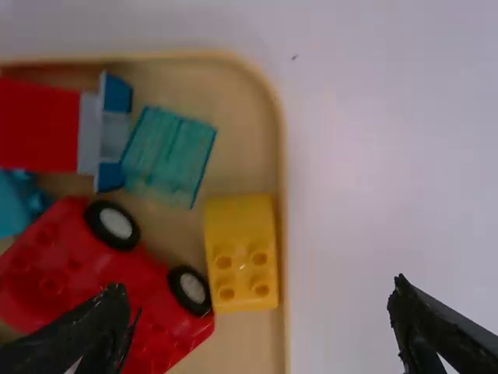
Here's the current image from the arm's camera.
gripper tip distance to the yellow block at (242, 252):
1.8 in
